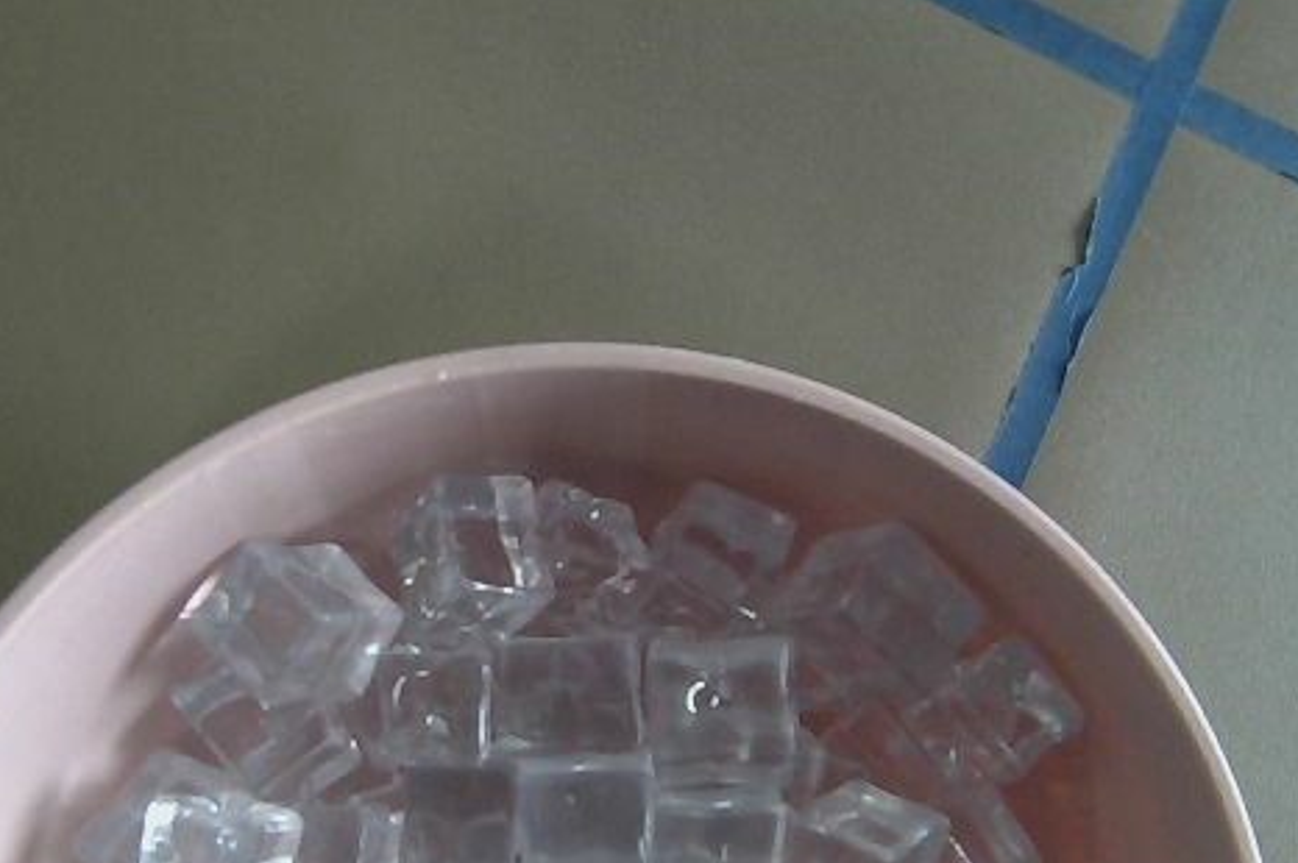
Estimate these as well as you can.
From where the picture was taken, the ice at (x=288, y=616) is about 20.9 centimetres away.
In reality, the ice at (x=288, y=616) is 3.0 centimetres wide.
